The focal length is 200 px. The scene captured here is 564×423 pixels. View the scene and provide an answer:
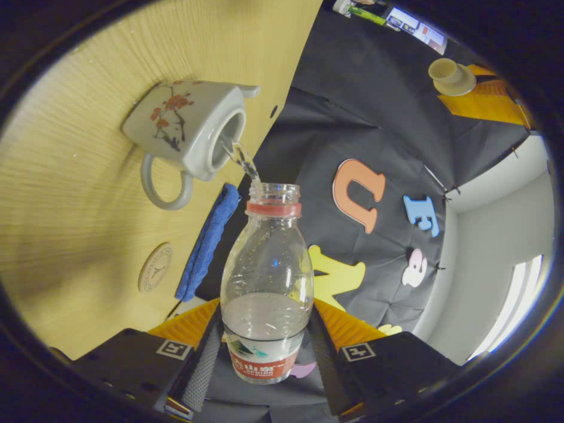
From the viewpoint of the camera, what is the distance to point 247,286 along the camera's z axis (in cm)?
10.0

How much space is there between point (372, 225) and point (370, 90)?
2.396 feet

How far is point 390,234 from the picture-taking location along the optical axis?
86.4 cm

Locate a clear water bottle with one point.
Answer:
(268, 277)

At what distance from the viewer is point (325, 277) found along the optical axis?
0.707 m

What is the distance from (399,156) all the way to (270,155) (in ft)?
2.613

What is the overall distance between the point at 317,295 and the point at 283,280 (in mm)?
677

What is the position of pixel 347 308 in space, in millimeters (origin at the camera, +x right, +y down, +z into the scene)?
(290, 471, 697)

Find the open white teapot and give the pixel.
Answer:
(184, 128)

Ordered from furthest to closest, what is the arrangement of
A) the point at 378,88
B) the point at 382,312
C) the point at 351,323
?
the point at 382,312, the point at 378,88, the point at 351,323

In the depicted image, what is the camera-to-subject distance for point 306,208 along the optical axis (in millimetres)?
756

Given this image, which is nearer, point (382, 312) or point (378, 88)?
point (378, 88)

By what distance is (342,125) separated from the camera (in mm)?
899

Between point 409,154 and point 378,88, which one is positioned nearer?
point 378,88

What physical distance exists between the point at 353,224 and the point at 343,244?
11.7 centimetres

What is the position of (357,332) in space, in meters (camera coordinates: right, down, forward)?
(0.045, 0.078, 0.083)

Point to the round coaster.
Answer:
(155,267)

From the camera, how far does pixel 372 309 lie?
28.93 inches

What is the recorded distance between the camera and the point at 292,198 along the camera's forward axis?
113 millimetres

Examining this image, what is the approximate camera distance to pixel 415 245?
3.010 ft

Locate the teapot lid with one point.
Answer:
(450, 77)
